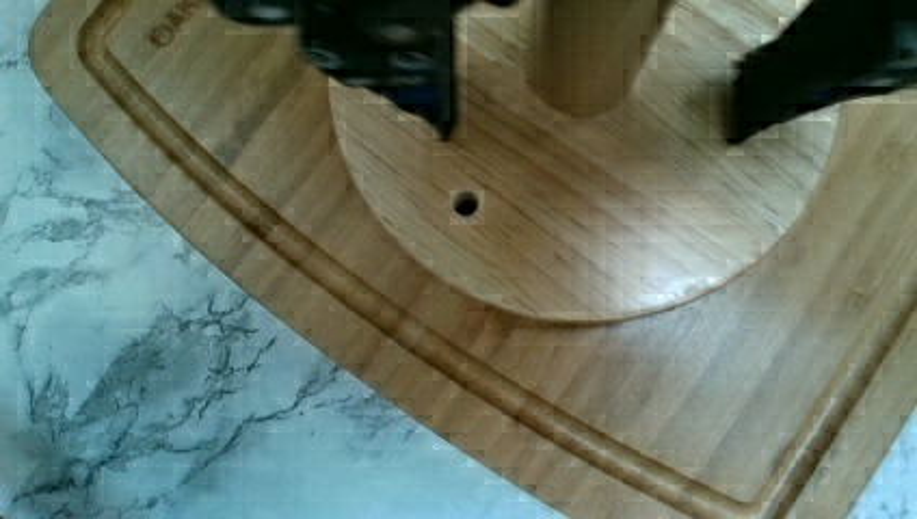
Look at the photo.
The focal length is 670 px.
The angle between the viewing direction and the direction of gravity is 9 degrees.
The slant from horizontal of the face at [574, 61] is 85 degrees.
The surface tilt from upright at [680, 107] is 88 degrees.
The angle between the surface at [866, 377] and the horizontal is 4 degrees.
